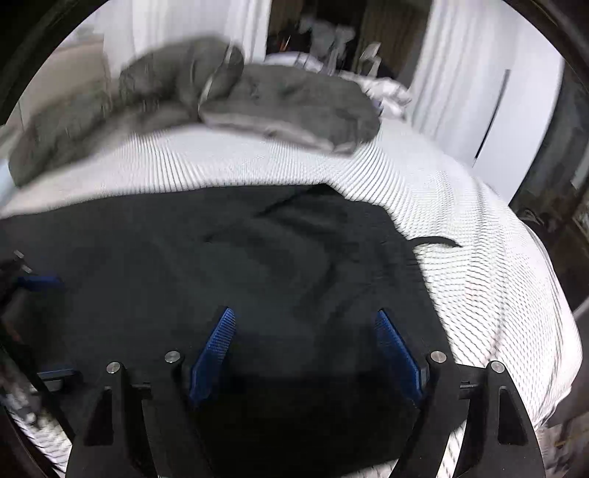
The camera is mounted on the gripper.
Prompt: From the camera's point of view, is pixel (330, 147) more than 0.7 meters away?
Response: Nope

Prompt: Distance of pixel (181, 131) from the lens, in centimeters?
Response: 48.2 centimeters

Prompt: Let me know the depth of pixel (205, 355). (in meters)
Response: 0.075 meters

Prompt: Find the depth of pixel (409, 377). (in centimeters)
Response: 6.7 centimeters

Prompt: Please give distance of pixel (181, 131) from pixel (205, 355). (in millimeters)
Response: 622 millimeters

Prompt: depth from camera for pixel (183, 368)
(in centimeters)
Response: 6.2 centimeters

